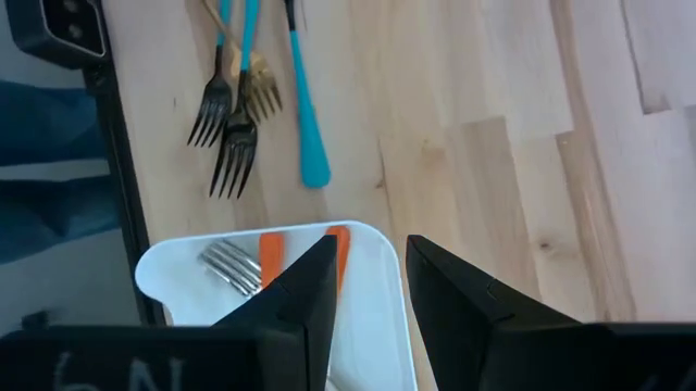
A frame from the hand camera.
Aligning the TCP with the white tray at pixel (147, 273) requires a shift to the left.
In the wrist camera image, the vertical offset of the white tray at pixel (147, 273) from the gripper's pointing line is 51 mm down.
